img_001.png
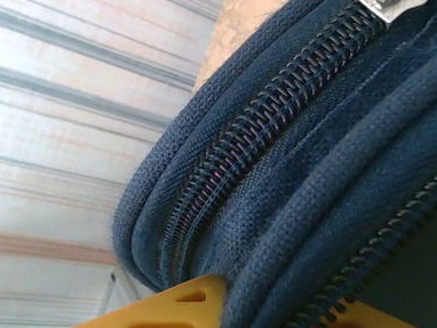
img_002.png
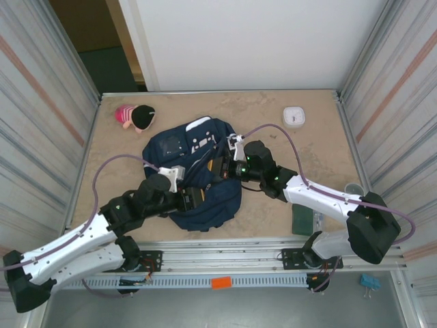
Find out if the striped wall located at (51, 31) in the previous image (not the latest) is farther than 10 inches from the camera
yes
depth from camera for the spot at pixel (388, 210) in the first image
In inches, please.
2.4 inches
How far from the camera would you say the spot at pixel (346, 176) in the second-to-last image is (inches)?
2.4 inches
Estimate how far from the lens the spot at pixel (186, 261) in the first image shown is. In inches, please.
3.5 inches
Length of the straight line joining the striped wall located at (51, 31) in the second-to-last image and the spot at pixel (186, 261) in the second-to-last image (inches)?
23.1 inches
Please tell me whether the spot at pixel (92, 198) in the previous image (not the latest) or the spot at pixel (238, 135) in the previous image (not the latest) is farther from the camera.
the spot at pixel (92, 198) in the previous image (not the latest)
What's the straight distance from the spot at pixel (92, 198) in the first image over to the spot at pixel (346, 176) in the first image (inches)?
26.1 inches
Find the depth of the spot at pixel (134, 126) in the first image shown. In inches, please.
26.9 inches
